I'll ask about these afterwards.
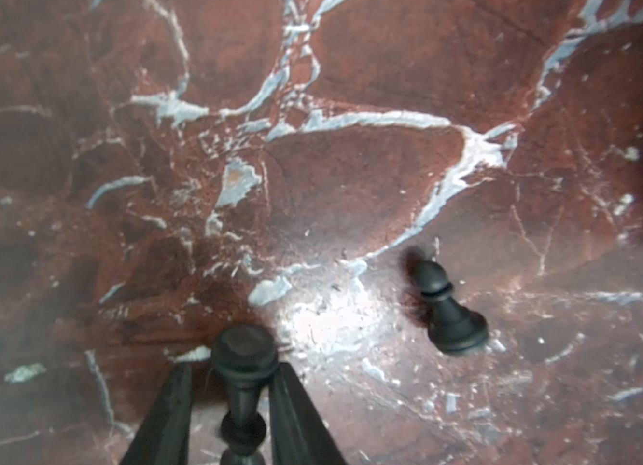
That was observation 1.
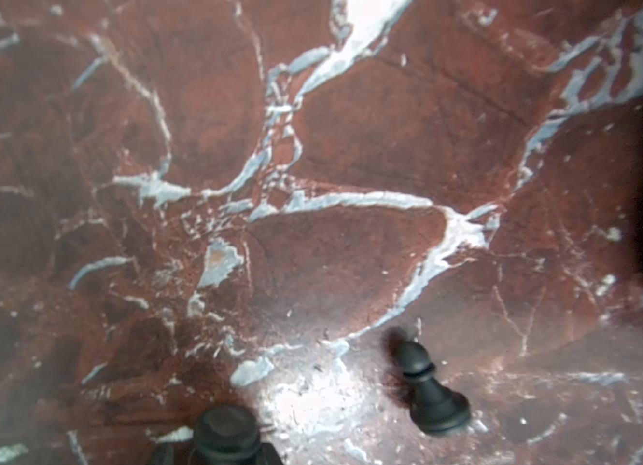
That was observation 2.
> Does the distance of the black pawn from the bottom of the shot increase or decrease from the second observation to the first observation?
increase
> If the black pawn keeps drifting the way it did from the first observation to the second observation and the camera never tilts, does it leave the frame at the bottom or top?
bottom
